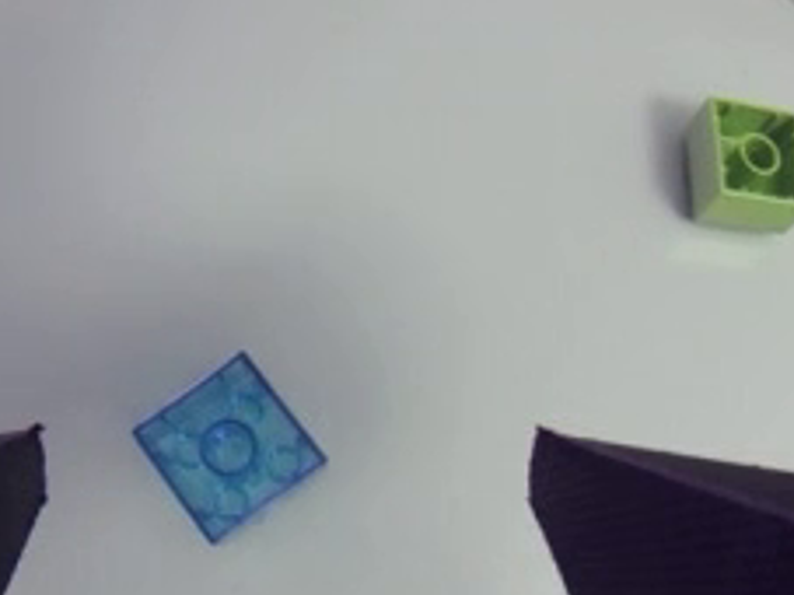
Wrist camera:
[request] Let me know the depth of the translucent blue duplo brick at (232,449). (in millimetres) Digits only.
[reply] 173
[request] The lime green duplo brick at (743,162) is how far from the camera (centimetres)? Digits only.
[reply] 19.6
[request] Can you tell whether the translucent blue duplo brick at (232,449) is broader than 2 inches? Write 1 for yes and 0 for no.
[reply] 0
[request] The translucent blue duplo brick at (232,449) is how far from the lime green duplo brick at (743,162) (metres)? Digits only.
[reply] 0.156
